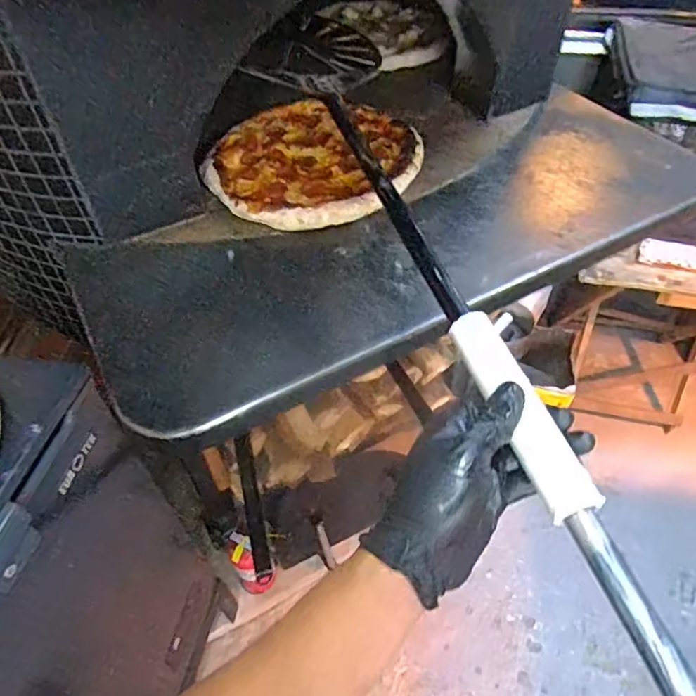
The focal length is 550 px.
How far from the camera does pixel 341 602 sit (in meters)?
0.32

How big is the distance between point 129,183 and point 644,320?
187.1 centimetres

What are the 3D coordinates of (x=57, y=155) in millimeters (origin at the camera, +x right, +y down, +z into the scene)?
(-303, -201, 571)

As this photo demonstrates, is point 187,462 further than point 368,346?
Yes

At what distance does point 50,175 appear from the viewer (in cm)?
59.5

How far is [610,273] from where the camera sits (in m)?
1.32

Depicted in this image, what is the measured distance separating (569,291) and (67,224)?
172.2cm

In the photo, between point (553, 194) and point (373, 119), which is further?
point (373, 119)

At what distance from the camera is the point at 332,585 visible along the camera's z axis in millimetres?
324

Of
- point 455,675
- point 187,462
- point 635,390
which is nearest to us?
point 187,462

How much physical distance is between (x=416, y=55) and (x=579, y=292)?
123.7 centimetres

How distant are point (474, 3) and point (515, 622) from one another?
54.85 inches

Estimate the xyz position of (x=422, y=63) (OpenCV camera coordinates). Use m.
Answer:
(0.134, -0.513, 0.987)

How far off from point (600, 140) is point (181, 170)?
57.9 centimetres

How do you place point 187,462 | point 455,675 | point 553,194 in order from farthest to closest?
point 455,675 → point 187,462 → point 553,194

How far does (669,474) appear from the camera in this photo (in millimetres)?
1758

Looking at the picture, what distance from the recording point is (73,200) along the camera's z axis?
0.62m

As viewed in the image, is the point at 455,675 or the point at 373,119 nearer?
the point at 373,119

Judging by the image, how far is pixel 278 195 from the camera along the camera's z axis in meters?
0.71

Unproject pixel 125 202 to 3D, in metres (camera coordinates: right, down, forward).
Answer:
(-0.262, -0.172, 0.644)

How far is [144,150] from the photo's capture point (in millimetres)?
620

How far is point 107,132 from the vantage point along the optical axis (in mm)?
586

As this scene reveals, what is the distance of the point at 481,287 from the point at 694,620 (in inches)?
54.20
